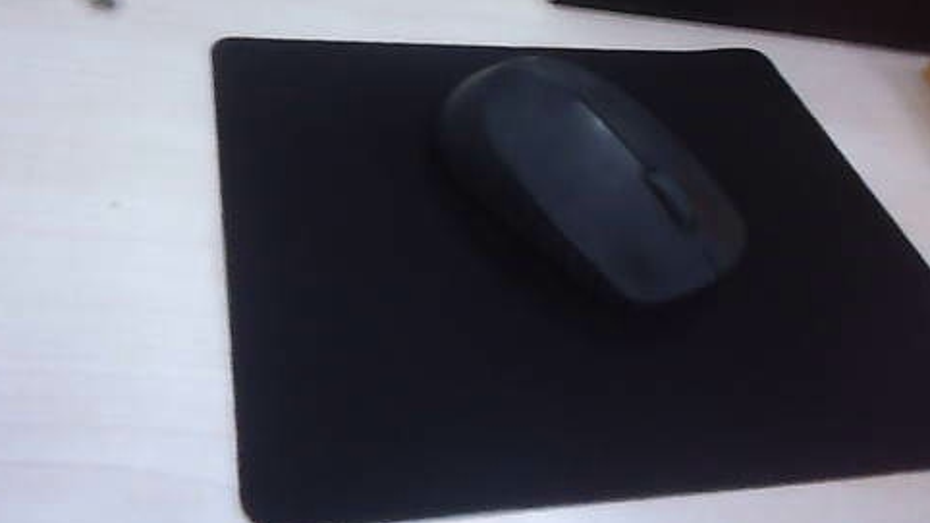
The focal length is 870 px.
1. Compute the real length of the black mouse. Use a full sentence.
Along its longest axis, the black mouse measures 0.093 m.
